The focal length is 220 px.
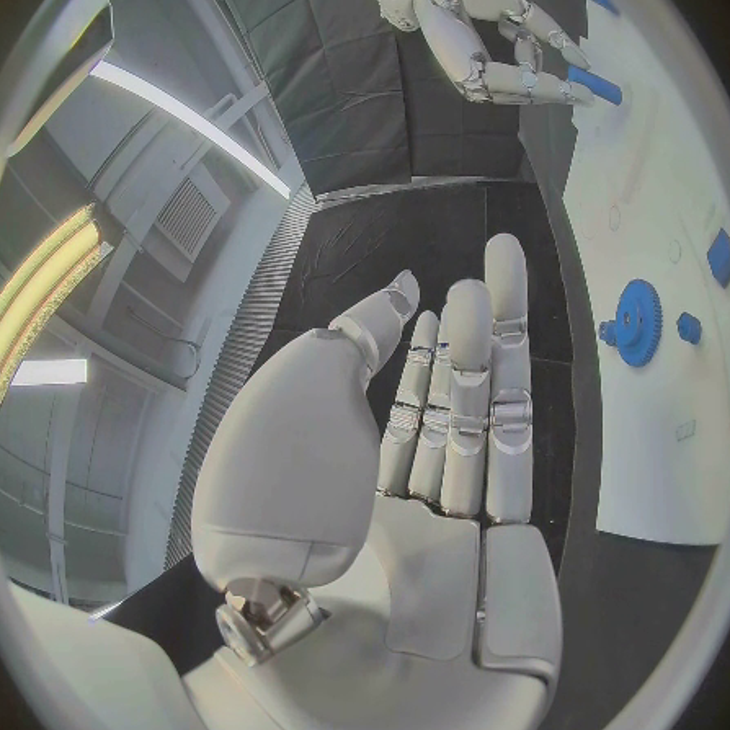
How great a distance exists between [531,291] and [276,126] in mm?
2955

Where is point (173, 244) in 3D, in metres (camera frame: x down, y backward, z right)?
(-0.717, -1.190, -1.404)

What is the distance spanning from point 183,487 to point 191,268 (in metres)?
1.281

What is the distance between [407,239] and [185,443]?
1438 millimetres

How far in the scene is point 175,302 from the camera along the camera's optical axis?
1.282 m

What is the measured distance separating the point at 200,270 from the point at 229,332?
0.724m

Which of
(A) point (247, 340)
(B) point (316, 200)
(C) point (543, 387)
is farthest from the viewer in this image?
(B) point (316, 200)

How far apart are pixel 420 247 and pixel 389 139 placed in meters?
0.517

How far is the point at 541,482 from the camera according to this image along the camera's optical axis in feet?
1.599

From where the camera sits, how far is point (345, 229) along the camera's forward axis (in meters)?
1.110

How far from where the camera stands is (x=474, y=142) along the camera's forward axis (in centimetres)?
79.7

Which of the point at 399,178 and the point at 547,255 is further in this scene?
the point at 399,178

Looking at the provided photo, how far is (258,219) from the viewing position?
60.67 inches

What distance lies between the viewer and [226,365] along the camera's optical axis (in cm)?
106.1

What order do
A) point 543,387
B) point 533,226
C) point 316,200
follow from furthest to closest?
point 316,200 → point 533,226 → point 543,387

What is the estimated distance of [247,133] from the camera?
69.37 inches

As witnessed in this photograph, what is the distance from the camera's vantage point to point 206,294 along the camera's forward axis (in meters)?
1.358

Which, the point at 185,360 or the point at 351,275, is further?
the point at 185,360

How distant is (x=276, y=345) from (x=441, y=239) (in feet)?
2.705

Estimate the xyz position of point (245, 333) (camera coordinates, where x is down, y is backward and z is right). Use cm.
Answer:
(-13.4, -108.4, -63.5)

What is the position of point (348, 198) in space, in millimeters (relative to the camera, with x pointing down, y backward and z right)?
(-822, -1228, -99)

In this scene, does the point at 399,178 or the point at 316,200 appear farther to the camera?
the point at 316,200

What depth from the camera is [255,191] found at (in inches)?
70.27
